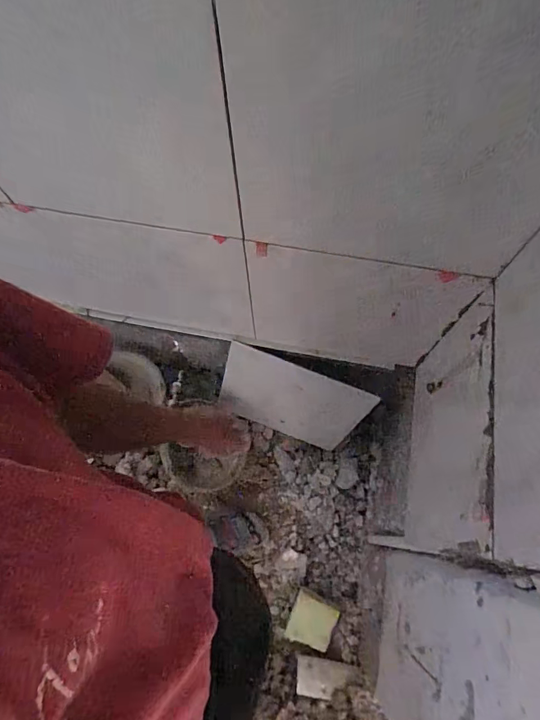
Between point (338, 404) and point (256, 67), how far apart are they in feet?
3.114

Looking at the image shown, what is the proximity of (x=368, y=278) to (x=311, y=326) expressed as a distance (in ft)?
0.727

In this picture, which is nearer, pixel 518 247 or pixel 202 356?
pixel 518 247

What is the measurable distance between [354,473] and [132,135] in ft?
3.838

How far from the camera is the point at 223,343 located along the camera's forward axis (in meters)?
1.280

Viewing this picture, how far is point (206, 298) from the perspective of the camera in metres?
0.922

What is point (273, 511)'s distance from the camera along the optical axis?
4.230ft

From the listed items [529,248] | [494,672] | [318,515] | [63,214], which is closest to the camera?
[494,672]

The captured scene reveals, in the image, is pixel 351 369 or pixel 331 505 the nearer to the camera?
pixel 351 369

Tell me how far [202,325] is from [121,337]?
37.8 cm

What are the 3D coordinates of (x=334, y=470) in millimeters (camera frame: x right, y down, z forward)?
(212, 364, 1389)

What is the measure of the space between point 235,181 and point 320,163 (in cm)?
11.9

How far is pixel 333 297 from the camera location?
2.660 feet

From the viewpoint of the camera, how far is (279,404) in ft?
4.134

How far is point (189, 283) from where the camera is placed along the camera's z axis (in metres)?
0.878

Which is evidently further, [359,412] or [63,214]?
[359,412]

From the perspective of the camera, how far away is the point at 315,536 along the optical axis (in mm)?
1336

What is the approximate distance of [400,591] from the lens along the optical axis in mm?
1010

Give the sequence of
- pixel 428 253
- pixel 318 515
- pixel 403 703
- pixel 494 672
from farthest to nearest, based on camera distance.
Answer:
pixel 318 515, pixel 403 703, pixel 428 253, pixel 494 672

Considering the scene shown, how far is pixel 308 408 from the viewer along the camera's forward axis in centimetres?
123.6

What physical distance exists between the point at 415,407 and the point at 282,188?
0.720 metres

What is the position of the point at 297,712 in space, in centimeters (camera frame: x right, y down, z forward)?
(7.4, 93.9, 112.6)

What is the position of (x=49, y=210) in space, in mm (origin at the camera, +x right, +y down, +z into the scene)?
(-373, -253, 714)
